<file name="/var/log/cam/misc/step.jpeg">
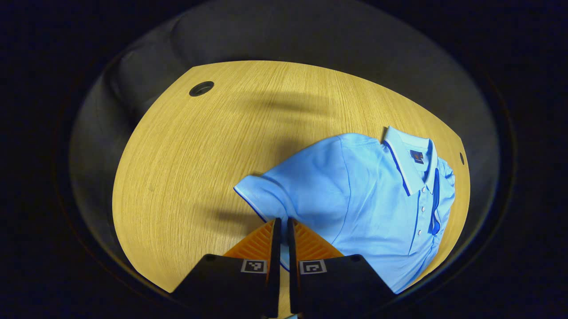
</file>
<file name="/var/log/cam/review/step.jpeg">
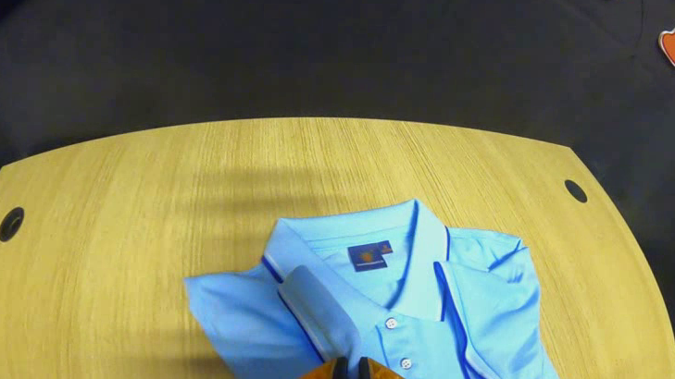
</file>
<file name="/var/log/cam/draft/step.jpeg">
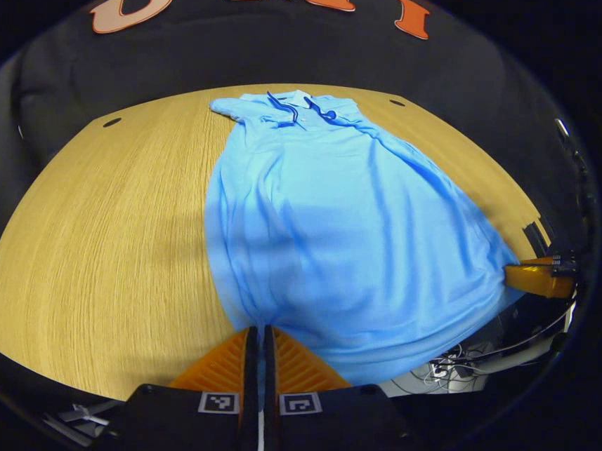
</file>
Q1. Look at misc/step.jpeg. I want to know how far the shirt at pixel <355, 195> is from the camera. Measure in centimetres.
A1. Approx. 15.2 centimeters

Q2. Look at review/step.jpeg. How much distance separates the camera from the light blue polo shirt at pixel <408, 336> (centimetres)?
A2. Approx. 20.1 centimeters

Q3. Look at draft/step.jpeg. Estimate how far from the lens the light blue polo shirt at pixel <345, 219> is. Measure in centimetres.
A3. Approx. 22.0 centimeters

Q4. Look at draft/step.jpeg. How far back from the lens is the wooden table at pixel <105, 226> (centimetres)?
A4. Approx. 18.4 centimeters

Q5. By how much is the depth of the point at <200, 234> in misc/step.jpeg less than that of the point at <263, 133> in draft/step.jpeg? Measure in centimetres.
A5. 17.6 centimeters

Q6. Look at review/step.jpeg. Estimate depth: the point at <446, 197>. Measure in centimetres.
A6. Approx. 33.6 centimeters

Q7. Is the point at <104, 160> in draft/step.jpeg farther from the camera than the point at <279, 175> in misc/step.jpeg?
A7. Yes

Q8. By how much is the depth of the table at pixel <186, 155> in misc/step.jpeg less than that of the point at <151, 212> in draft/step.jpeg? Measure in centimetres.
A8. 3.3 centimeters

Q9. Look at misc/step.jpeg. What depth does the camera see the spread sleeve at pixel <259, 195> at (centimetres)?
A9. Approx. 14.9 centimeters

